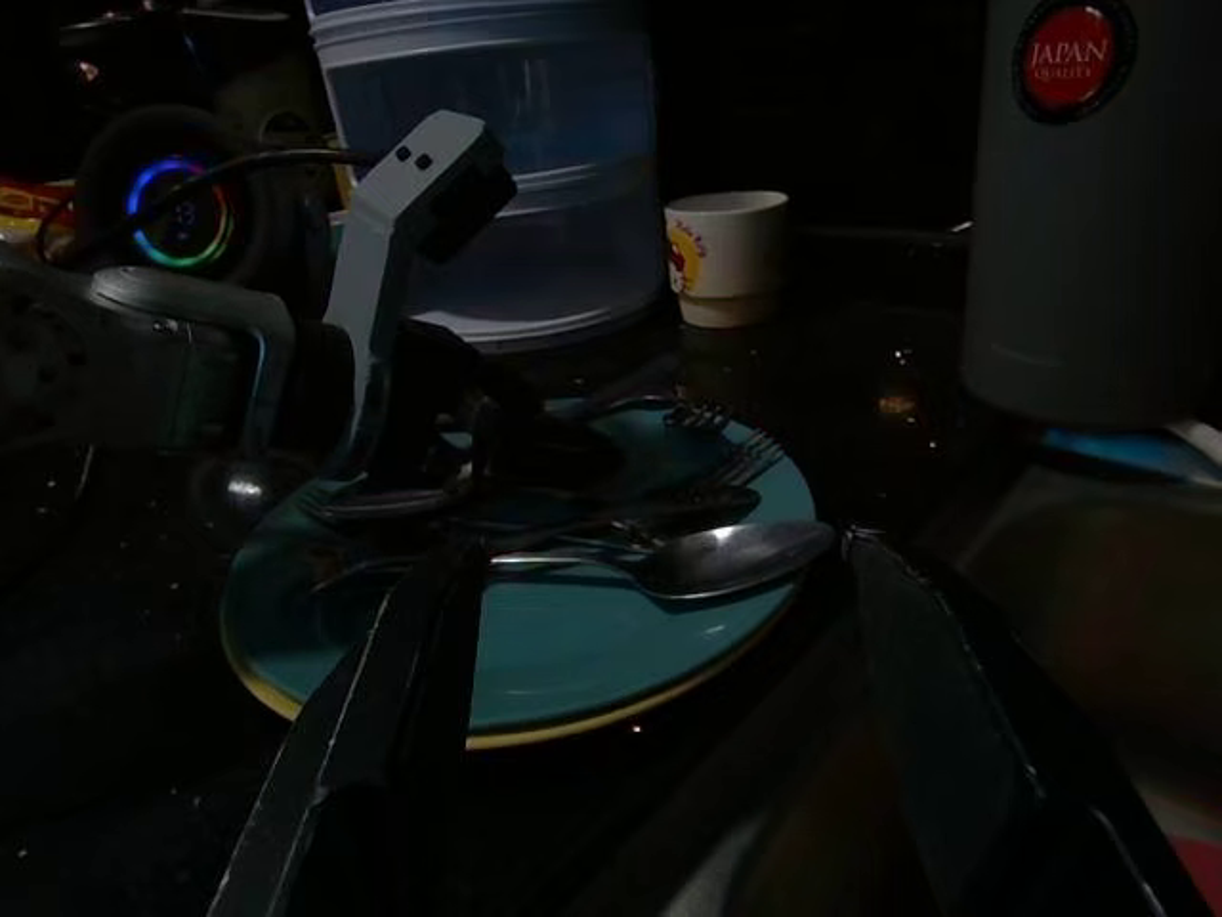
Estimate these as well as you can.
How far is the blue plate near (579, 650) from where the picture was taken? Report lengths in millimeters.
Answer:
The blue plate near (579, 650) sits about 238 mm away.
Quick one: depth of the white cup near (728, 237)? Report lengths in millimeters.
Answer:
About 511 mm from the camera.
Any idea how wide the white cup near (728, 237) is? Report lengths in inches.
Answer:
About 3.0 in, judging by the image.
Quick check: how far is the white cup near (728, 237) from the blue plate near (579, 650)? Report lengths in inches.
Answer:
Just about 13.8 in.
